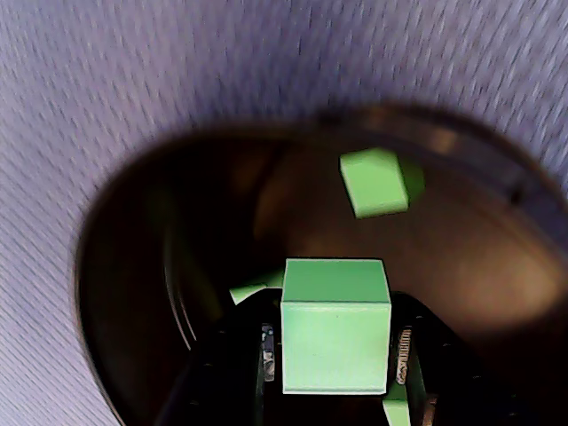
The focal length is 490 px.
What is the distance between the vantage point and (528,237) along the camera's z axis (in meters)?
0.181

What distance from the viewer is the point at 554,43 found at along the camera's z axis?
0.151 meters

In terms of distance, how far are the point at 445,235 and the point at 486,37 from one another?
0.081 m

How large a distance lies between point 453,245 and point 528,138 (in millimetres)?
54

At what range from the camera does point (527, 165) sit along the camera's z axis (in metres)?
0.175

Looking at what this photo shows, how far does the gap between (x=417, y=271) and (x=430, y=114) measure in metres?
0.064

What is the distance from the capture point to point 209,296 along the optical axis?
8.09 inches

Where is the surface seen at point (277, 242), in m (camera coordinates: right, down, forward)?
(-0.018, 0.014, 0.213)

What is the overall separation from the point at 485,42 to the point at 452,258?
0.289ft

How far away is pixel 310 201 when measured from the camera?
0.672 feet

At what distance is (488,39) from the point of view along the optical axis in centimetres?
16.1

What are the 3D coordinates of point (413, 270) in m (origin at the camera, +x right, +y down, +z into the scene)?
(0.039, 0.025, 0.198)

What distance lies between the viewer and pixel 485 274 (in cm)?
19.0

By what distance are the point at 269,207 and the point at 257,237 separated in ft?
0.049

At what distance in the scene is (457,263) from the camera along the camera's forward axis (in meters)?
0.192

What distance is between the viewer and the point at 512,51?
0.521ft

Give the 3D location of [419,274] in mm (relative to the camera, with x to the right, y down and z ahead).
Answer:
(41, 27, 198)

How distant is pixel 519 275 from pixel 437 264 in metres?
0.037
